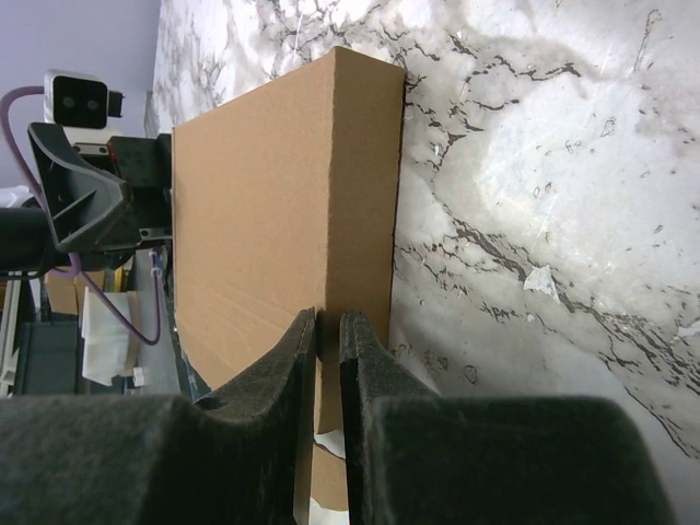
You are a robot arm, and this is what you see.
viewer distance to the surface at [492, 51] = 12.2 cm
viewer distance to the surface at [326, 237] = 14.2 cm
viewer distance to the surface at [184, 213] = 28.5 cm
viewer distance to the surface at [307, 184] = 15.0 cm
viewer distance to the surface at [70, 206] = 30.0 cm
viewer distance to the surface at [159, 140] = 38.4 cm
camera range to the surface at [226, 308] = 22.4 cm
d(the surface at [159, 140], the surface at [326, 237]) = 31.0 cm
